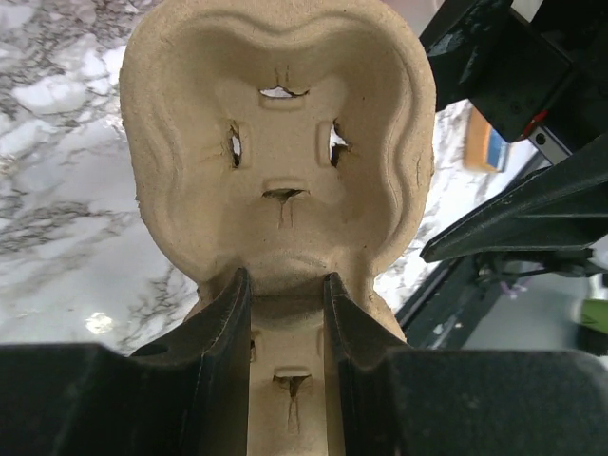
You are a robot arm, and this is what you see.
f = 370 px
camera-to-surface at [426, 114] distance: 0.127m.
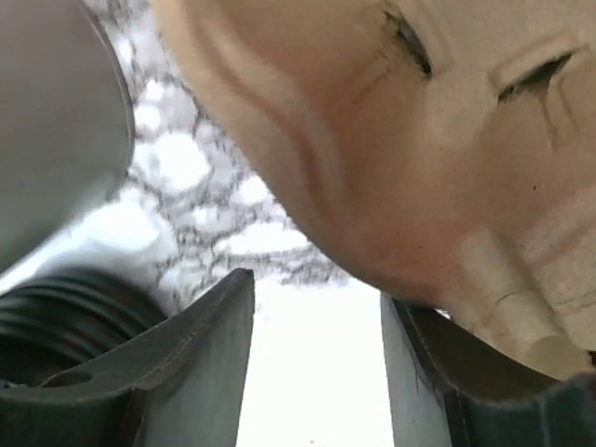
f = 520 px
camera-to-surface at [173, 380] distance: 0.077m.
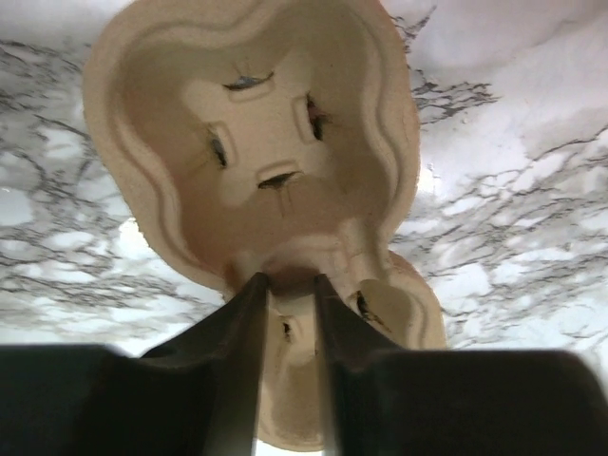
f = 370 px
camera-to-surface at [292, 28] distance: 0.118m.
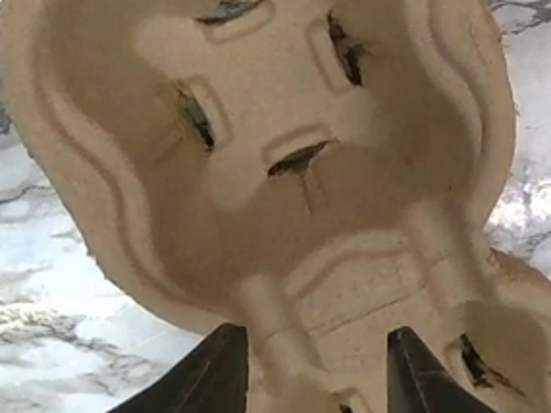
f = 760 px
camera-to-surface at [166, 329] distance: 0.259m.
